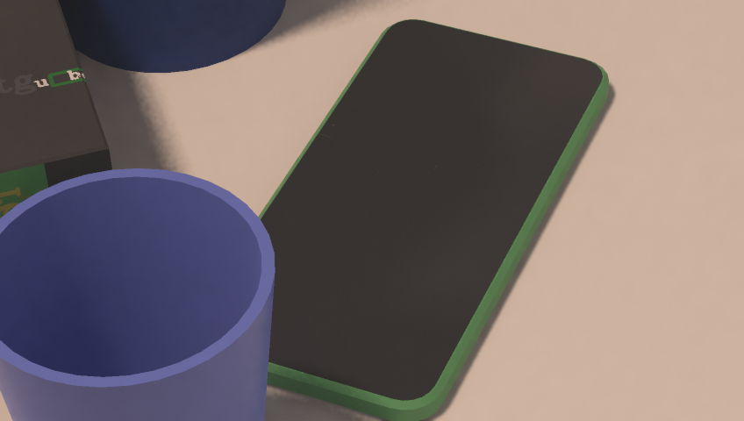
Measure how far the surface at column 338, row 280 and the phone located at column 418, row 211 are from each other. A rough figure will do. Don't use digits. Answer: Thirty-five millimetres.
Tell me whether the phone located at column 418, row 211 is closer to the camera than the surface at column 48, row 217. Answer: No.
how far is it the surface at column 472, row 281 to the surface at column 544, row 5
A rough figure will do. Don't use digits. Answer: One hundred thirty-six millimetres.
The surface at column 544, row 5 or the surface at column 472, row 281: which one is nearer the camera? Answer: The surface at column 472, row 281.
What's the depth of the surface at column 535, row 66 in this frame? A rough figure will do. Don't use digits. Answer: Six hundred eighty-one millimetres.
